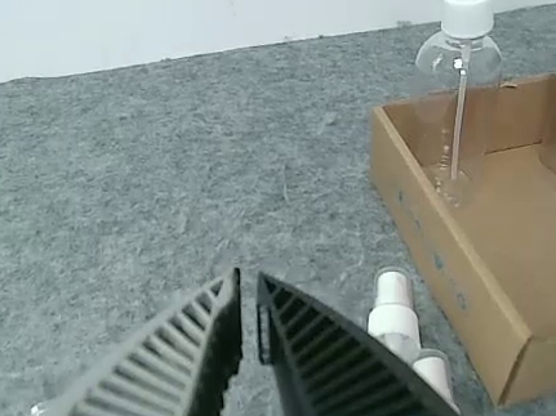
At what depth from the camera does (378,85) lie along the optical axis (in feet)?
1.689

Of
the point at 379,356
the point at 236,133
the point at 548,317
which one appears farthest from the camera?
the point at 236,133

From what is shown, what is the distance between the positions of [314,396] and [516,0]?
63.5cm

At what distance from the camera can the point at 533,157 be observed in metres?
0.424

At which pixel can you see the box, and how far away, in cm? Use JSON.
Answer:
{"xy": [441, 255], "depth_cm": 31.9}

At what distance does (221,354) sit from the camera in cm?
11.1

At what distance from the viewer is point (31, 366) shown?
1.148 ft

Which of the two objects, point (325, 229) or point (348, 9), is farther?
point (348, 9)

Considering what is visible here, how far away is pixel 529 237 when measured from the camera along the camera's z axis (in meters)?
0.377

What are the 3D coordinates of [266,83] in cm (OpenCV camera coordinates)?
(-1.1, -11.6, 53.4)

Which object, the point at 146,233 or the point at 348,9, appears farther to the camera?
the point at 348,9

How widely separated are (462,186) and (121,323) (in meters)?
0.239

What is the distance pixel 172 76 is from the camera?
21.46 inches

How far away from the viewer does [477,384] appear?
0.298 meters

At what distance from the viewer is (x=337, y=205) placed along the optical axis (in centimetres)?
42.6

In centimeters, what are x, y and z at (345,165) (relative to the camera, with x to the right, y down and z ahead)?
(5.3, -3.3, 45.3)

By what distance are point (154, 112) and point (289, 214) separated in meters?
0.171
